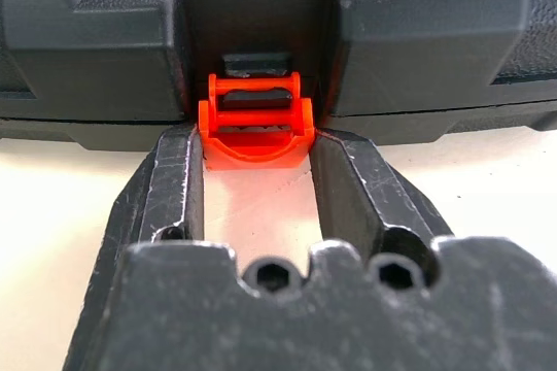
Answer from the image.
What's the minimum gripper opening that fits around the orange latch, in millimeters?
27
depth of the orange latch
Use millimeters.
106
